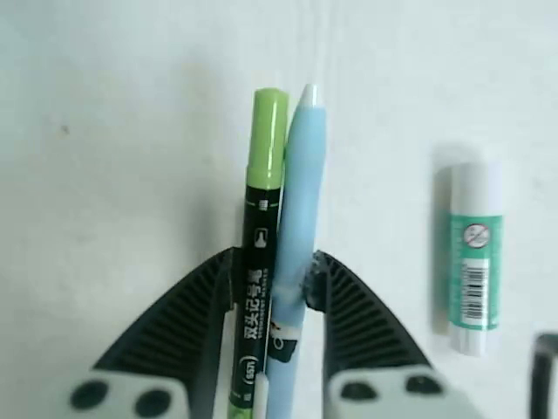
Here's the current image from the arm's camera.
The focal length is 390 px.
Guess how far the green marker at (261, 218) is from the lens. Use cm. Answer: 12.9 cm.
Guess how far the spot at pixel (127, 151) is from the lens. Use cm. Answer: 17.5 cm.
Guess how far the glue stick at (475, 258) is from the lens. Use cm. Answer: 17.7 cm.
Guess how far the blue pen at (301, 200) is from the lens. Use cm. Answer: 12.7 cm.
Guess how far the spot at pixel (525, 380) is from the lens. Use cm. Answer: 19.9 cm.
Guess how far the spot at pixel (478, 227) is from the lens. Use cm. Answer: 17.6 cm.
